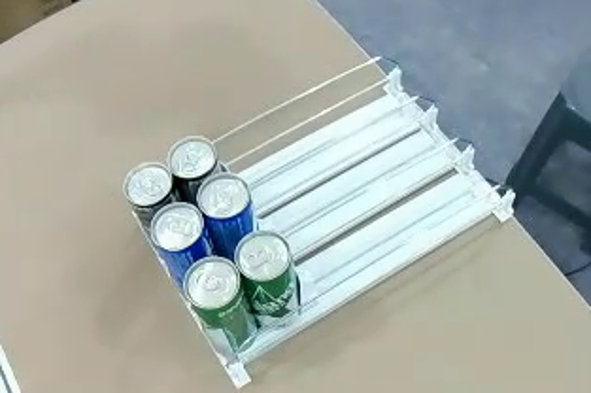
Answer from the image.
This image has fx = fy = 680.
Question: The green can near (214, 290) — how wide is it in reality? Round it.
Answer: Roughly 2 inches.

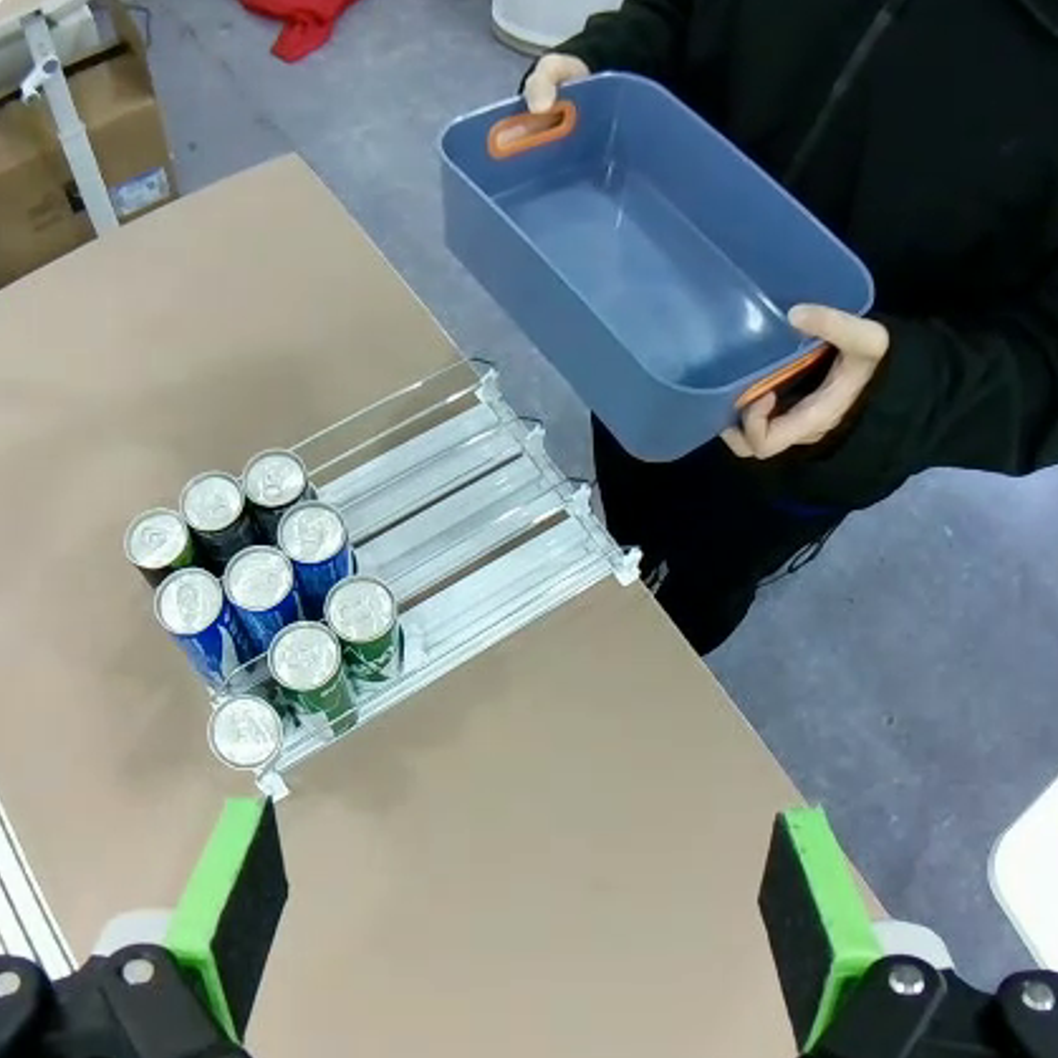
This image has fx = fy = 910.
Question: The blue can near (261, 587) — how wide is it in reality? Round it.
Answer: Roughly 2 inches.

